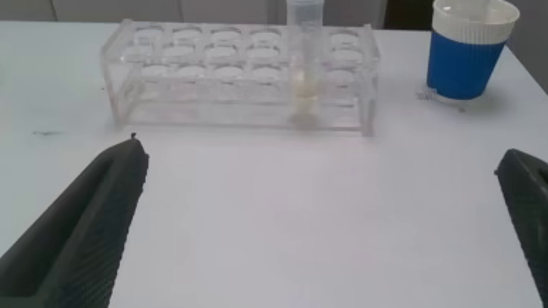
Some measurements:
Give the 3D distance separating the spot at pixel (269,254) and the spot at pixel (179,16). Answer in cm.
126.1 cm
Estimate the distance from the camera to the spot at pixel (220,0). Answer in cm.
126.2 cm
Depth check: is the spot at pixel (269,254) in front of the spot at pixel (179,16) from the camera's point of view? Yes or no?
Yes
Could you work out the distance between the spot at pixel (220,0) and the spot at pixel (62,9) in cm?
54.7 cm
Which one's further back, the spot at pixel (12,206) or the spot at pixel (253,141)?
The spot at pixel (253,141)
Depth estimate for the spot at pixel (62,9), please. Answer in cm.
145.9 cm
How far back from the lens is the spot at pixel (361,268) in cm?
30.6 cm
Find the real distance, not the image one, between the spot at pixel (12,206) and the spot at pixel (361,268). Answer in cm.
26.7 cm
